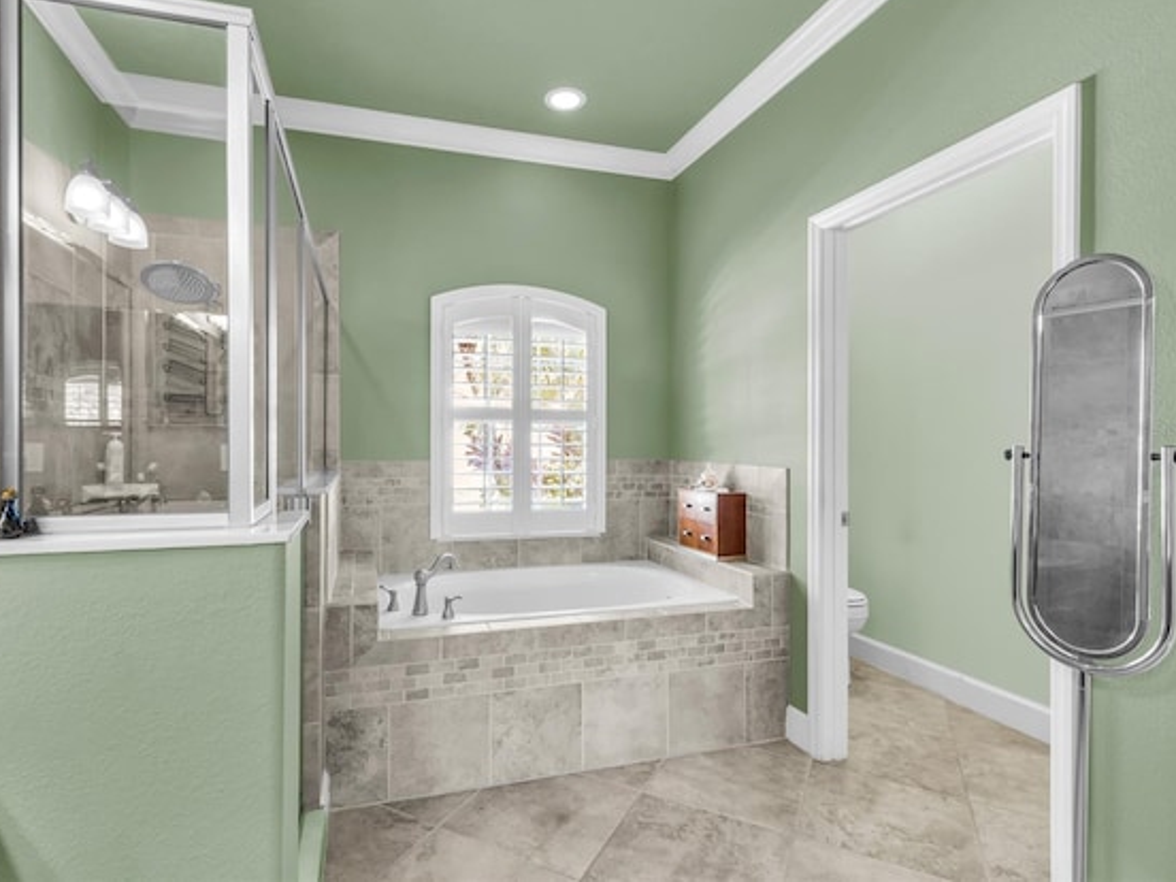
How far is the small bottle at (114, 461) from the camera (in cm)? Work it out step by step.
Edges: (114, 432), (114, 485)
Actual size ≈ 11.7 cm
Size in pixels = 485 − 432 = 53 px
Focal length ≈ 670 px
Depth = focal length × actual size ÷ size in pixels = 670 × 11.7 ÷ 53 = 147.9 cm
